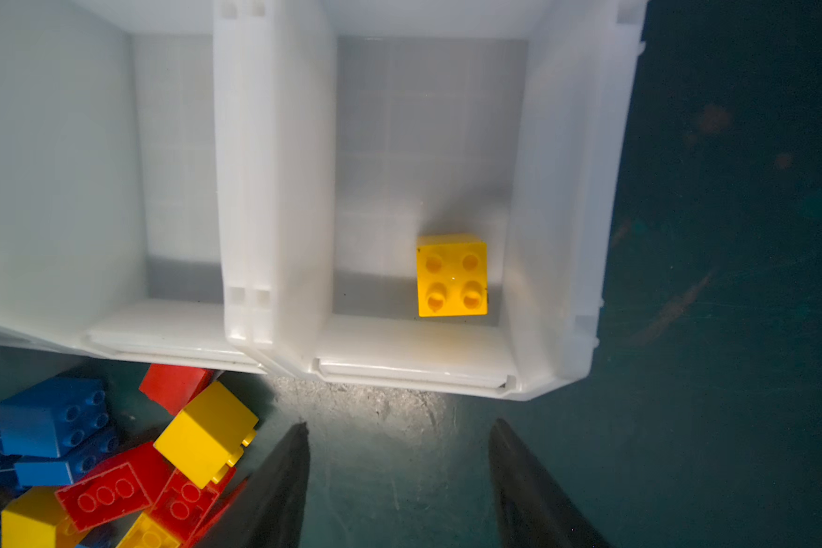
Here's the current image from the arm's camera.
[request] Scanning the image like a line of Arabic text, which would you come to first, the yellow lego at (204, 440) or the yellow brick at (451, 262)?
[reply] the yellow brick
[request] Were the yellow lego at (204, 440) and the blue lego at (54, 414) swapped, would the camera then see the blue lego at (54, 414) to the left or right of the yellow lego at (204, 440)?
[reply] right
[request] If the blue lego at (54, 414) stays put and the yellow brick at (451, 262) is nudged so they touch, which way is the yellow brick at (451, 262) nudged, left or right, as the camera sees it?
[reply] left
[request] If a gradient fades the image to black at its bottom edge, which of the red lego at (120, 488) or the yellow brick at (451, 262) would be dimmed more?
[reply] the red lego
